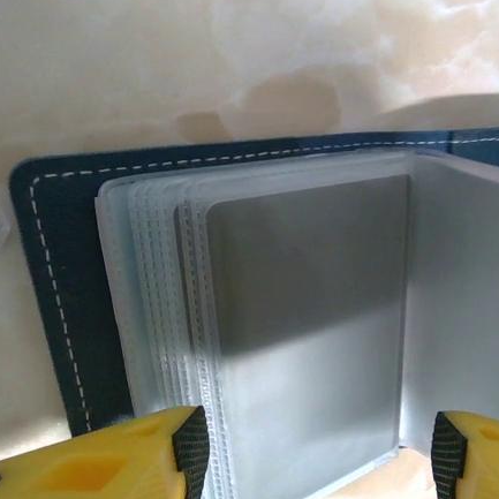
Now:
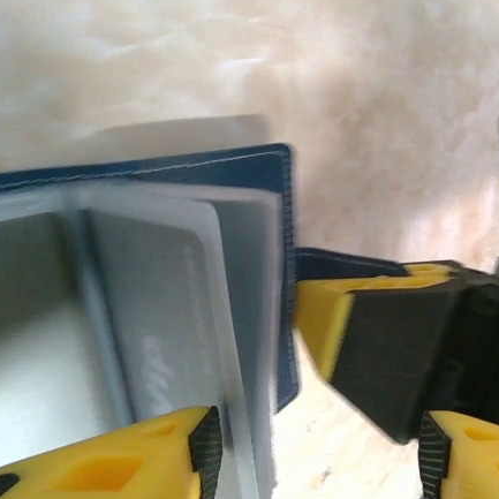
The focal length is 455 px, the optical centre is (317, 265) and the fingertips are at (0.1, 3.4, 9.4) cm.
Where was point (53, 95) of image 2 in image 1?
[392, 50]
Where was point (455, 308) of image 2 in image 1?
out of view
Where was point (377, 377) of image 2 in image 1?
out of view
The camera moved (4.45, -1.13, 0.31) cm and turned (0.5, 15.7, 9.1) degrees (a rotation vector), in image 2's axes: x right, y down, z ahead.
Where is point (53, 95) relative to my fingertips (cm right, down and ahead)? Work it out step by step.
Match in image 1: (392, 50)
Lens distortion: small
With the camera's turn undone = (392, 50) rotated by (-0.5, -15.7, -9.1) degrees = (232, 55)
Parallax in x = 232 − 53 = 179 px
Pixels from centre = 232 − 317 = -85 px
Depth = (focal length × move right − pixels from centre × move ahead) / parallax = (455 × 4.45 − (-85) × 0.31) / 179 = (2024.75 − (-26.35)) / 179 = 2051.1 / 179 = 11.5 cm
Right of the camera ≈ -6.8 cm
Down from the camera ≈ -4.4 cm
Offset = (right, down, depth) − fingertips = (-6.8, -4.4, 11.5) − (0.1, 3.4, 9.4) = (-6.9, -7.8, 2.1) cm
If I closed now, would that point be between the fingertips? no
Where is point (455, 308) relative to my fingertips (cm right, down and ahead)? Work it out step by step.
Match in image 1: out of view, so can't triangulate
Depth by eye ≈ 14.6 cm
Right of the camera = (x − centre x) × depth / focal length = (455 − 317) × 14.6 / 455 = 4.4 cm
Down from the camera = (y − centre y) × depth / focal length = (308 − 265) × 14.6 / 455 = 1.4 cm
Offset = (right, down, depth) − fingertips = (4.4, 1.4, 14.6) − (0.1, 3.4, 9.4) = (4.3, -2.0, 5.2) cm
If I closed now, would that point be between the fingertips? no
